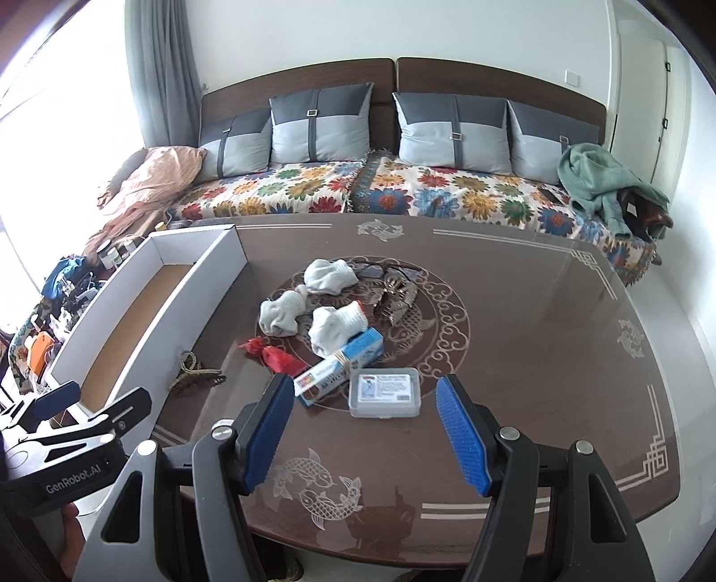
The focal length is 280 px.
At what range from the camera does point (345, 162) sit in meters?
1.247

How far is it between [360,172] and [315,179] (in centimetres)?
20.1

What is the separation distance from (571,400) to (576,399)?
0.011 meters

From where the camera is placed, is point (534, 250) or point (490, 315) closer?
point (490, 315)

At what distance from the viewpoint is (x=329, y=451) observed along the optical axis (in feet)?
1.035

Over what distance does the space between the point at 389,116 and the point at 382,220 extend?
94.6cm

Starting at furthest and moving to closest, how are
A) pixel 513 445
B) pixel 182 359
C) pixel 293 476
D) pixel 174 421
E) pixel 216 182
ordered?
pixel 216 182 → pixel 182 359 → pixel 174 421 → pixel 293 476 → pixel 513 445

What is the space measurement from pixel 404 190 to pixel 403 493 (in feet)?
3.131

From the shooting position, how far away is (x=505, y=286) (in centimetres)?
49.6

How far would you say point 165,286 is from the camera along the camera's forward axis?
56.6cm

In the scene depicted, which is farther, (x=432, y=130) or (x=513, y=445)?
(x=432, y=130)

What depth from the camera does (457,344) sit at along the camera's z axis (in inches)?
16.32

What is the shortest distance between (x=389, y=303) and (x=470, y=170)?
1.067 meters

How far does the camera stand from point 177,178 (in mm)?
1149

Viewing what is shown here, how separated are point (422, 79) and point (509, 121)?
50.3 cm

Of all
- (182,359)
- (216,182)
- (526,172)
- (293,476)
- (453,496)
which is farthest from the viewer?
(216,182)

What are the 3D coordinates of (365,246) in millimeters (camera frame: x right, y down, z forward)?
(6, -138, 611)

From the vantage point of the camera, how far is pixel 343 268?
49.8cm

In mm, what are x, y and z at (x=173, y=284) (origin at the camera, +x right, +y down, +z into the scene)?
(-471, -57, 568)

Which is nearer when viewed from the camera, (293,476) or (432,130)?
(293,476)

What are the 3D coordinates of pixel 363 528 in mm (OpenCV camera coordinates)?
(0, 256, 245)

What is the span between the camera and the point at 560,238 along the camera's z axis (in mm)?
615

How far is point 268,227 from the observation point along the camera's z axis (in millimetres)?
713
